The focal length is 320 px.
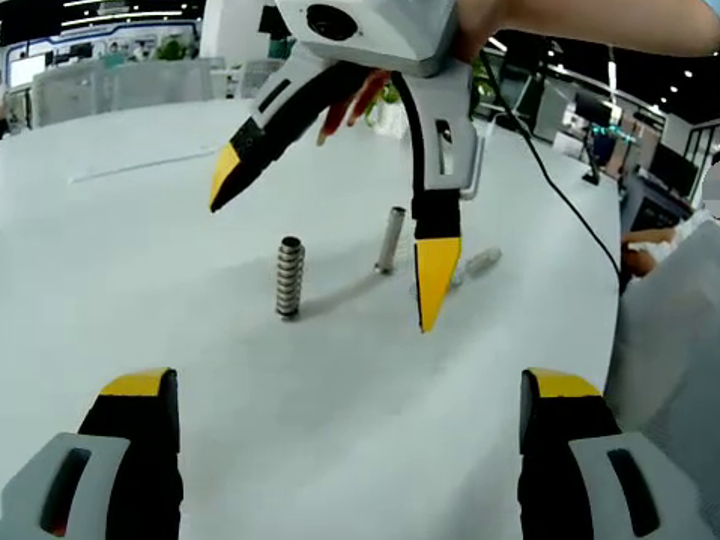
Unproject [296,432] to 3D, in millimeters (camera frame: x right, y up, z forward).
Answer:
(-31, -84, 146)

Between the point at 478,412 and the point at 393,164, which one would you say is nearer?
the point at 478,412

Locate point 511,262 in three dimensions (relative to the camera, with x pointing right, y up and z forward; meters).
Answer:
(0.168, 0.005, 0.324)

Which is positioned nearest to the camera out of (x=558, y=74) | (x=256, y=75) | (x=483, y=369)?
(x=483, y=369)

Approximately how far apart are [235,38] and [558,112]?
605.8 cm

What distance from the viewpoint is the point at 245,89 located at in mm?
2640

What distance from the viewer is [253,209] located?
0.321m

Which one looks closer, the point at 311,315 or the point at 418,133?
the point at 418,133

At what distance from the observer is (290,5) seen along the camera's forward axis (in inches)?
3.46

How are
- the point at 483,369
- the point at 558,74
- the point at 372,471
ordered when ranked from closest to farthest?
the point at 372,471 < the point at 483,369 < the point at 558,74

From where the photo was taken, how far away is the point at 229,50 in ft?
13.443

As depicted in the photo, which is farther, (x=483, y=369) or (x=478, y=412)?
(x=483, y=369)

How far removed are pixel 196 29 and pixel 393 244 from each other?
6624mm

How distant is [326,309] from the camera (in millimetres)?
225

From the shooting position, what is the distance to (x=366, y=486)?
12.8cm

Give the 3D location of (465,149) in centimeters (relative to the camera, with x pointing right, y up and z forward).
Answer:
(4.9, 5.4, 13.3)

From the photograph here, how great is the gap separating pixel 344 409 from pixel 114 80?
1127 mm

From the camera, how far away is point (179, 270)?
0.223 meters

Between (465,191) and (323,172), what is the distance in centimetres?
34.1

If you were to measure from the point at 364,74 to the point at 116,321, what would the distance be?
224 millimetres

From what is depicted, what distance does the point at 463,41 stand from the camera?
0.128m

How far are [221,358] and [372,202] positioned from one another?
10.73 inches

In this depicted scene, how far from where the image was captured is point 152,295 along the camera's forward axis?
19.5cm
